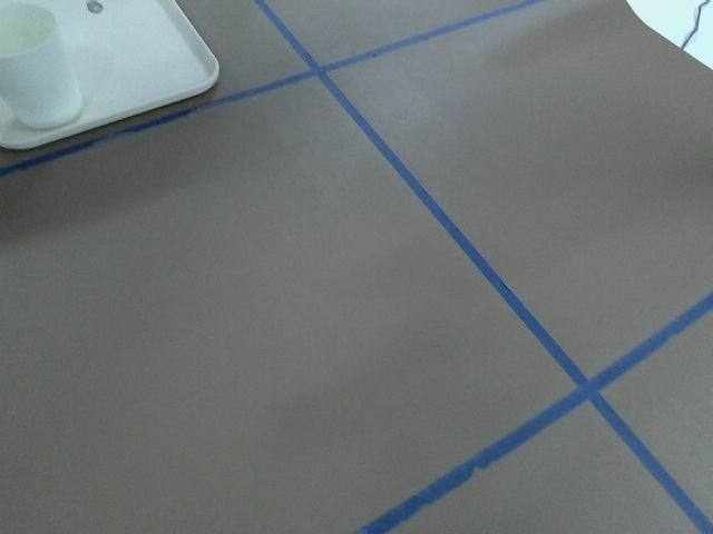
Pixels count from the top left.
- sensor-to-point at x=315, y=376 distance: 14.1in
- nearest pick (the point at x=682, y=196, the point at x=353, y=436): the point at x=353, y=436
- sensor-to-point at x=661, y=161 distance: 19.5in
